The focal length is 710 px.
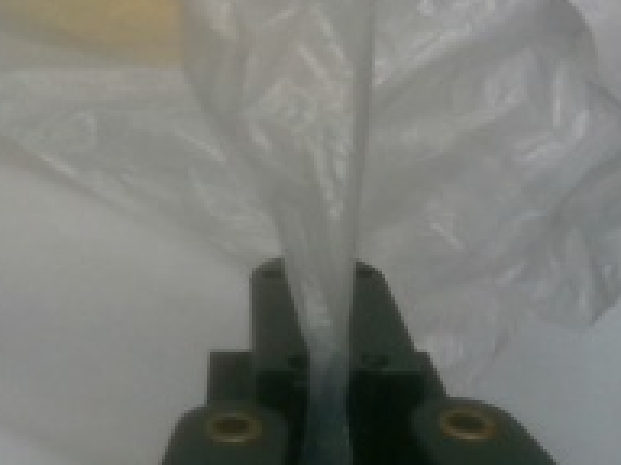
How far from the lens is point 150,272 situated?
21.0cm

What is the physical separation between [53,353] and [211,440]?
0.14m

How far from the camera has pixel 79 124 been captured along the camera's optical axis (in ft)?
0.75

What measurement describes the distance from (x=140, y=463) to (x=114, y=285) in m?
0.06

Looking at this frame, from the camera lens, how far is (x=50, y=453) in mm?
174

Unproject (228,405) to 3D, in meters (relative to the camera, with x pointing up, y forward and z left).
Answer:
(-0.019, 0.075, 0.009)

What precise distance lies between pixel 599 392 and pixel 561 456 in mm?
25

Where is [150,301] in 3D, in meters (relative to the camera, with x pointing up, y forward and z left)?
(-0.021, 0.204, 0.048)

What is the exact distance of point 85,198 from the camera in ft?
0.73

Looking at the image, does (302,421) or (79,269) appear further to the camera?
(79,269)

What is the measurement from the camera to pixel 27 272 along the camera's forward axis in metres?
0.20

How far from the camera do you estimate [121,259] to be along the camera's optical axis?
21.1cm

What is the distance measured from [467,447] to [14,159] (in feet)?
0.66

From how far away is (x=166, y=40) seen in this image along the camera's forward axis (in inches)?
10.23

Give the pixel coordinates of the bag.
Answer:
(467,85)

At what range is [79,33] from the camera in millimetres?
260

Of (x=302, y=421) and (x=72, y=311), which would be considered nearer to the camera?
(x=302, y=421)
